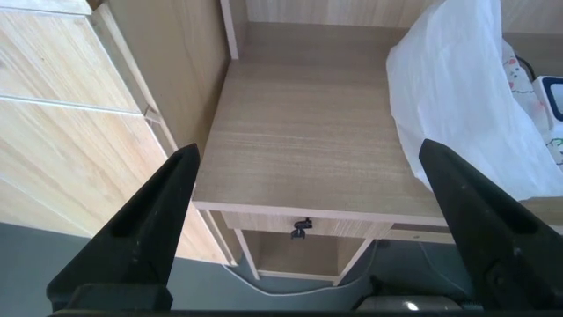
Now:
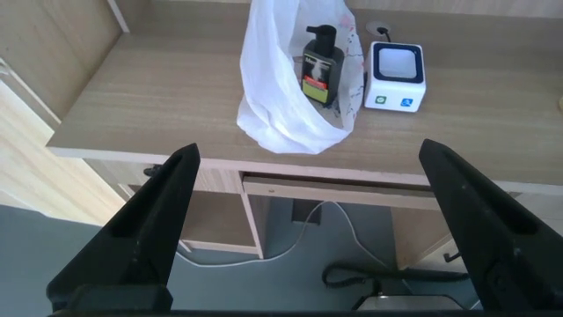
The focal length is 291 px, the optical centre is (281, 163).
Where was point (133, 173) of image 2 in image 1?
[267, 222]
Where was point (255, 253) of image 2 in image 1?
[330, 280]
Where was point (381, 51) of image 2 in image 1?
[552, 87]
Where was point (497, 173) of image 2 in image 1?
out of view
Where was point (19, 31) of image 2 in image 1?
[169, 72]
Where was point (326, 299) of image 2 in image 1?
out of view
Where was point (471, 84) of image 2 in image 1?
out of view
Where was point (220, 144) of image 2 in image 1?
[390, 197]
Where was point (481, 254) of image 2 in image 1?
on the gripper
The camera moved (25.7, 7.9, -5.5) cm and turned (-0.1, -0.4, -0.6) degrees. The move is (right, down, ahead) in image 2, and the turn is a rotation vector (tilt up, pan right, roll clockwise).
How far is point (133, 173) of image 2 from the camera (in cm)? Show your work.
Same point in image 1: (267, 222)
Lens distortion: small
With the camera's turn undone = (267, 222) rotated by (0.1, 0.4, 0.6) degrees = (268, 221)
Disparity in x = 268 - 133 = 135 px
Pixels from centre = 268 - 281 = -13 px
Depth = (focal length * move right - pixels from centre * move ahead) / disparity = (291 * 25.7 - (-13) * (-5.5)) / 135 = (7478.7 - 71.5) / 135 = 7407.2 / 135 = 54.9 cm
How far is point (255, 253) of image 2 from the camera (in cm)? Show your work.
Same point in image 1: (330, 280)
Lens distortion: small
With the camera's turn undone = (330, 280) rotated by (0.1, 0.4, 0.6) degrees = (331, 280)
Disparity in x = 331 - 255 = 76 px
Pixels from centre = 331 - 281 = 50 px
Depth = (focal length * move right - pixels from centre * move ahead) / disparity = (291 * 25.7 - 50 * (-5.5)) / 76 = (7478.7 - (-275)) / 76 = 7753.7 / 76 = 102.0 cm
